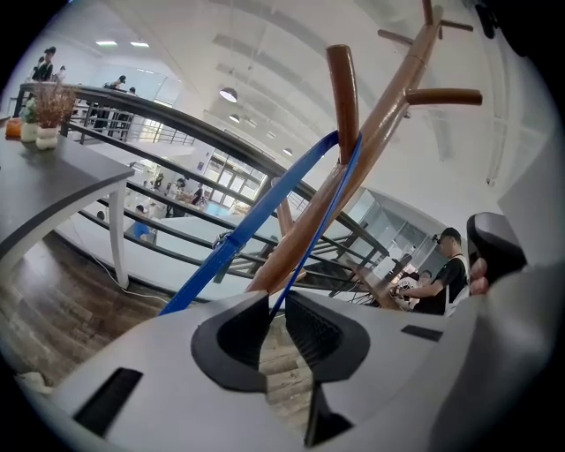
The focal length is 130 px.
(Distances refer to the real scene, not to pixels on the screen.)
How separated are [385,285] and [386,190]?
3.119m

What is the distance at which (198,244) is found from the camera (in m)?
0.719

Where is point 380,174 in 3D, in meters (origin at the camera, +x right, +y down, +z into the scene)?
(2.951, -1.512, 3.218)

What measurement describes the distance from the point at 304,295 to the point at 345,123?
157 mm

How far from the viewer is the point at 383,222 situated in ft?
14.491

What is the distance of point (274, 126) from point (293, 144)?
1.229 metres

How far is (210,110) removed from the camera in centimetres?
422.3

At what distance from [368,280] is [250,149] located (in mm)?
1278

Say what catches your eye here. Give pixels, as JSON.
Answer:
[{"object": "curved peg", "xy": [344, 89]}, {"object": "blue backpack strap", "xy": [248, 223]}]

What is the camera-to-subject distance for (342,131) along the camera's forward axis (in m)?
0.106

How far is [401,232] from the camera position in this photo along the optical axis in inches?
148.40

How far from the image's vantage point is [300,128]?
15.736 ft

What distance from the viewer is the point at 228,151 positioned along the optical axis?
531mm

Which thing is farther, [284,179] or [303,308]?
[284,179]

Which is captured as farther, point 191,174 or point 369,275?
point 369,275

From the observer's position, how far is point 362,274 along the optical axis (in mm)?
1015

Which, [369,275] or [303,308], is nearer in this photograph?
[303,308]

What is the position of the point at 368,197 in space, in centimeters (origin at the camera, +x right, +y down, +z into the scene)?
(328.7, -106.4, 437.2)
